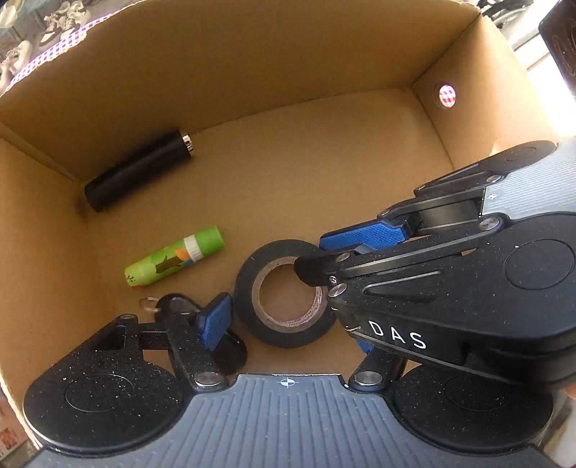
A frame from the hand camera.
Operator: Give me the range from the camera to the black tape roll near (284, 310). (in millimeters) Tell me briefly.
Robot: Somewhere near 158 mm.
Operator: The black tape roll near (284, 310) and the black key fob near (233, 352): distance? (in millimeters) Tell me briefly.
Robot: Close to 40 mm.
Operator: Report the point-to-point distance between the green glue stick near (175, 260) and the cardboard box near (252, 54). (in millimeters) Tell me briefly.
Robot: Close to 121 mm.
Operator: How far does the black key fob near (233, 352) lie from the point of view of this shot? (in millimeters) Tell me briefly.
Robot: Roughly 142 mm from the viewpoint.
